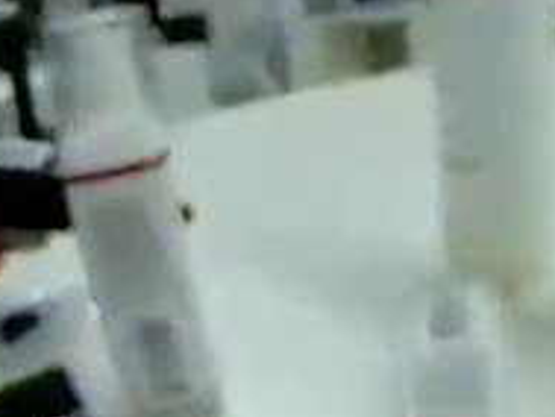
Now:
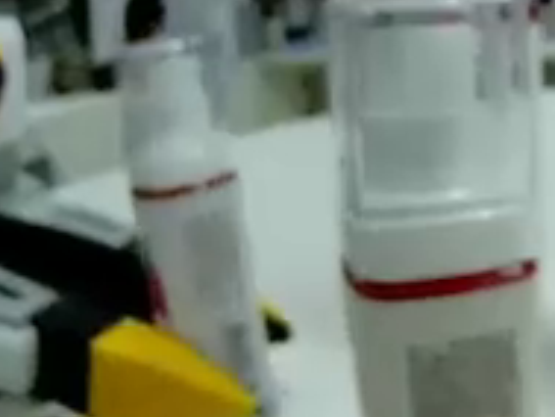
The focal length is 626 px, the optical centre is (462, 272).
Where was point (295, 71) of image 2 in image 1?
[361, 30]
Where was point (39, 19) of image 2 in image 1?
out of view
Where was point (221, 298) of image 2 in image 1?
moved
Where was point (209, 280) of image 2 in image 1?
moved
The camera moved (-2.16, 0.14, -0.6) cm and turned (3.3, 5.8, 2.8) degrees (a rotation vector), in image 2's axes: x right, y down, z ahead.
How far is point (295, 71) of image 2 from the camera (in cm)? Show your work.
In image 1: (361, 30)
Lens distortion: too large to triangulate
Estimated depth: about 340.1 cm
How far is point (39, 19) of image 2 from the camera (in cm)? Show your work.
In image 1: out of view, so can't triangulate
Estimated depth: about 382.9 cm
